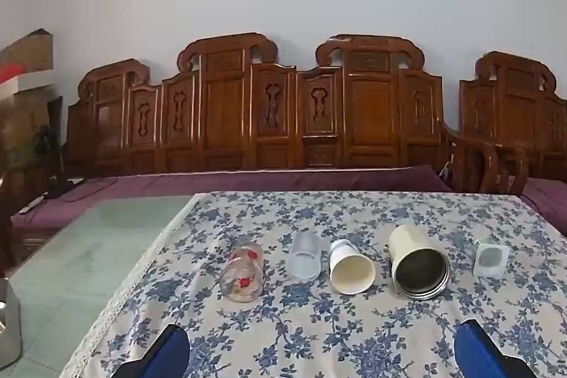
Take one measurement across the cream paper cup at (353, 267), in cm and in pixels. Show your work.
Actual size ≈ 7.3 cm
Edge pixels: (330, 267), (375, 267)
Size in pixels = 375 - 330 = 45 px
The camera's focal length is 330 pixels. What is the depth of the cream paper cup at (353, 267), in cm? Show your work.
Distance from the camera = focal length × actual size / size in pixels = 330 × 7.3 / 45 = 53.5 cm
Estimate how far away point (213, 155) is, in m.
1.54
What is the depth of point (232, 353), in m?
0.41
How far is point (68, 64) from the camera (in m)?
1.41
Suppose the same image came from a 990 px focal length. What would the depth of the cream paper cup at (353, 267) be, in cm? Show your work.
Distance from the camera = focal length × actual size / size in pixels = 990 × 7.3 / 45 = 160.6 cm
